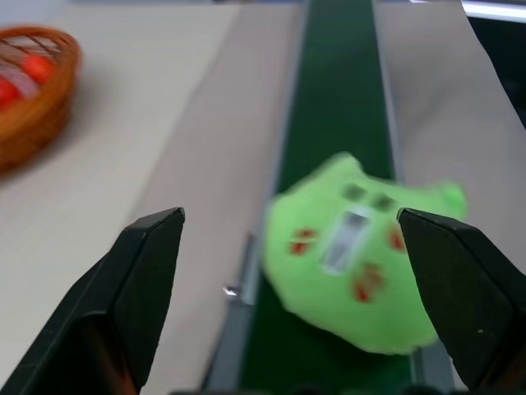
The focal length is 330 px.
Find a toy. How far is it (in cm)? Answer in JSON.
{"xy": [357, 271], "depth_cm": 13.6}
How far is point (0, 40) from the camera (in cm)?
41.3
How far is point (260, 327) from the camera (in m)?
0.165
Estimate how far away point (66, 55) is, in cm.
37.7
